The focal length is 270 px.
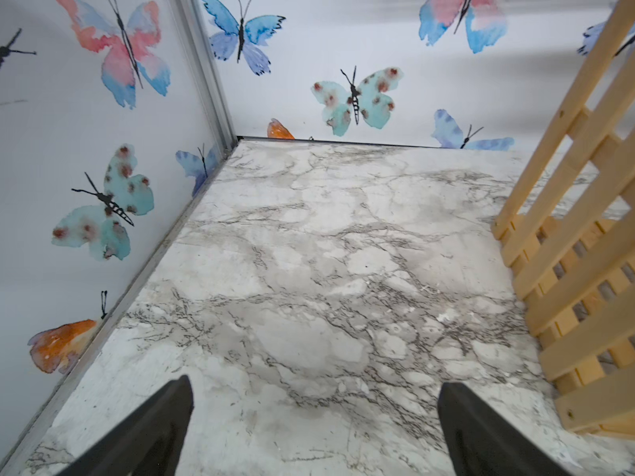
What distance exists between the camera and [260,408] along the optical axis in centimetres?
22.4

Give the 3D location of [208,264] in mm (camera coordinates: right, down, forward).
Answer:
(-134, 31, 328)

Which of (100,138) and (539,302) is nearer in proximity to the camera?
(539,302)

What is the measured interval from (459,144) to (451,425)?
0.491 metres

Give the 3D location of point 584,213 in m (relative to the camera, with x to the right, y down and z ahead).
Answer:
(0.202, -0.018, 0.206)

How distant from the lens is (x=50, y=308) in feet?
0.954

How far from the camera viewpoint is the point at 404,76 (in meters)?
0.432

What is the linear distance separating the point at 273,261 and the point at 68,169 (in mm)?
255

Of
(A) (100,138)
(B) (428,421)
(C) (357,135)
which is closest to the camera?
(B) (428,421)

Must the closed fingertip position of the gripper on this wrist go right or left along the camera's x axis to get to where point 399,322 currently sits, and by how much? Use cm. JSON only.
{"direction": "right", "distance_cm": 8.3}

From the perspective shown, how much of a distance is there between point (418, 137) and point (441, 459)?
17.47 inches

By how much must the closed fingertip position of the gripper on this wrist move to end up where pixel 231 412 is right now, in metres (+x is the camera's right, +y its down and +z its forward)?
(-0.072, 0.087, 0.129)

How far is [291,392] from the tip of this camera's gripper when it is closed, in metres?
0.158

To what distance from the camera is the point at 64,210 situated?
0.991ft

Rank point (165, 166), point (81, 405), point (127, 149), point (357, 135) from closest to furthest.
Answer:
point (81, 405) → point (127, 149) → point (165, 166) → point (357, 135)

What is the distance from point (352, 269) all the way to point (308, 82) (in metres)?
0.333

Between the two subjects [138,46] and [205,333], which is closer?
[205,333]

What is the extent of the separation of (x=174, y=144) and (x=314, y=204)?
26.9 cm

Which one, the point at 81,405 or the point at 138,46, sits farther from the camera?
the point at 138,46

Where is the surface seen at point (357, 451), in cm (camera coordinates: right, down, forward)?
(3.0, 15.3, 20.2)

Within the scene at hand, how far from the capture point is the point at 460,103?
1.440 ft

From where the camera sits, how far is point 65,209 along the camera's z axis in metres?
0.302

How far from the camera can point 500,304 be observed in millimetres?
273

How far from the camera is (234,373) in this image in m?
0.244

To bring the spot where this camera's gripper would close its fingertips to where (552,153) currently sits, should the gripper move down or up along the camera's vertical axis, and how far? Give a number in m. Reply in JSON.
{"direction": "up", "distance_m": 0.125}

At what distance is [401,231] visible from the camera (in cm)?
34.4

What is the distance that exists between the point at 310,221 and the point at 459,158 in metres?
0.269
